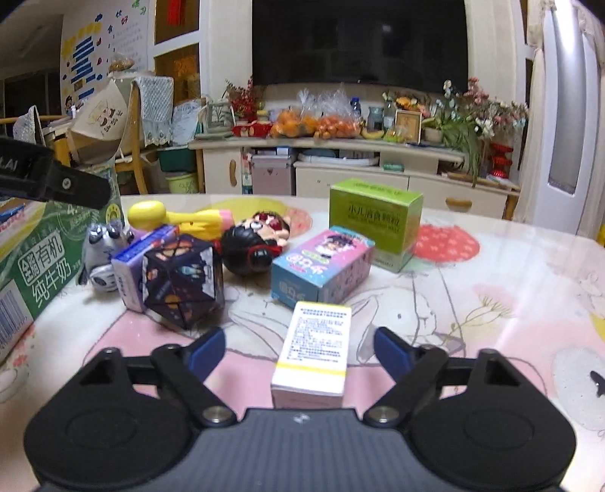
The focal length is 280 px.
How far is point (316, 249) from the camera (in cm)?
21.6
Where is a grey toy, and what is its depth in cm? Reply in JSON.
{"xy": [100, 257], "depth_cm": 19.9}
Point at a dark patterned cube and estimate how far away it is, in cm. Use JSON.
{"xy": [181, 280], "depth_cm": 16.9}
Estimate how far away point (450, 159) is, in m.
1.065
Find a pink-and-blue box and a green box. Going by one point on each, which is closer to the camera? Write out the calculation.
Pink-and-blue box: pixel (321, 265), depth: about 19.9 cm
Green box: pixel (374, 219), depth: about 24.5 cm
Compare the depths: 19.9 < 24.5
Closer: pink-and-blue box
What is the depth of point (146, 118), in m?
1.189
